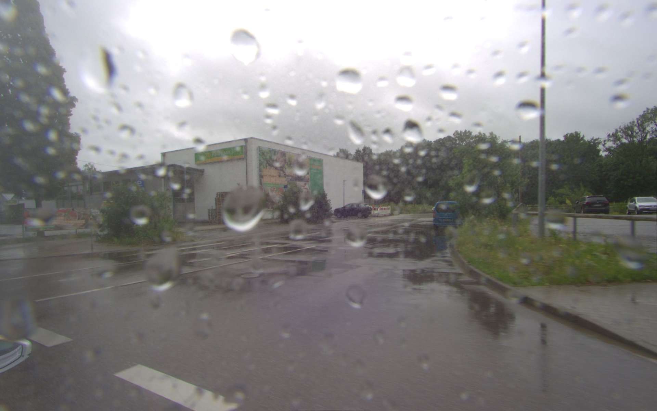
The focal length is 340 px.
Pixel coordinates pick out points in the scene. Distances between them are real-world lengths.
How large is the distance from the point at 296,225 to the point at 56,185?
14.8 meters

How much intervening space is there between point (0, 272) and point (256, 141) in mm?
26326

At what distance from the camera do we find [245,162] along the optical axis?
33.7 m

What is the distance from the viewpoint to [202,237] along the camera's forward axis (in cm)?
1764

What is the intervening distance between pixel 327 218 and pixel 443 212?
36.9 feet

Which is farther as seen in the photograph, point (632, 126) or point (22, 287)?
point (632, 126)

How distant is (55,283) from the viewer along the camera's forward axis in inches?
279

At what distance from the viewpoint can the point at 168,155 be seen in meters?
40.2

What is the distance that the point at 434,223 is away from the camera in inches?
840

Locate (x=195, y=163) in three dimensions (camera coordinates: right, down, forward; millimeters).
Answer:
(-14970, -5187, 37715)

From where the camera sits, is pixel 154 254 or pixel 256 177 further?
pixel 256 177

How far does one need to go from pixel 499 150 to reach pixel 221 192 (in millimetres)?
23004

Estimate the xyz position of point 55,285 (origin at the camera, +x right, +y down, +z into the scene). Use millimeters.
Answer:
(-5667, 1461, 6979)

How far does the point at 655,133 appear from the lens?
251 feet

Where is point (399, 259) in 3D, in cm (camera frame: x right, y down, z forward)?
(207, 134, 990)

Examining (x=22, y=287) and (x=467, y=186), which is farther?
(x=467, y=186)

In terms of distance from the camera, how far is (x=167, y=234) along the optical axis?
16698 millimetres

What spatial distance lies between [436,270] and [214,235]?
13965 mm

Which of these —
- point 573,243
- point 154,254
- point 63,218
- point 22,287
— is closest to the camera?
point 22,287

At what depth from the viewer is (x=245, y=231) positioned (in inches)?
812

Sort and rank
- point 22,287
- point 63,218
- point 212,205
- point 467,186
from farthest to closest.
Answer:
point 212,205 → point 63,218 → point 467,186 → point 22,287

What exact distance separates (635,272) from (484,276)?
2533 mm

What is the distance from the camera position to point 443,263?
9.04 m
